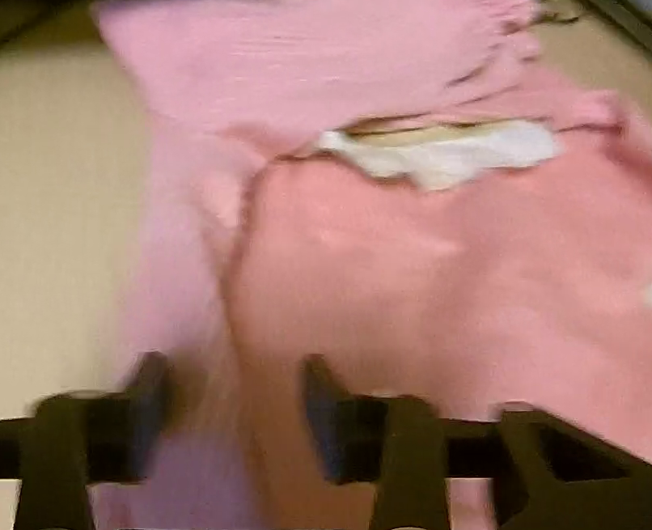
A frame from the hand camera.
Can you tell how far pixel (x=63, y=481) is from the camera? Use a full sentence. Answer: Relative to the camera, pixel (x=63, y=481) sits at a depth of 7.2 cm.
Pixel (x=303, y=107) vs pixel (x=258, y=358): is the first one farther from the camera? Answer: Yes.
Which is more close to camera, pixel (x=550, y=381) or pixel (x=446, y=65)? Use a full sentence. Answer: Between pixel (x=446, y=65) and pixel (x=550, y=381), the nearer to the camera turns out to be pixel (x=550, y=381).
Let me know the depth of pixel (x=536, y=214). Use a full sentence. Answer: The depth of pixel (x=536, y=214) is 26.3 cm.
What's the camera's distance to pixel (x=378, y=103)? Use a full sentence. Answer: Looking through the camera, pixel (x=378, y=103) is about 28.0 cm away.
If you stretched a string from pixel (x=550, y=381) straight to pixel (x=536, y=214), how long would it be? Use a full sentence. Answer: The real-world distance between pixel (x=550, y=381) and pixel (x=536, y=214) is approximately 8.7 cm.
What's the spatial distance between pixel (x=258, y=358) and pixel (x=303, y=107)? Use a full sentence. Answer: Pixel (x=258, y=358) and pixel (x=303, y=107) are 12.7 cm apart.
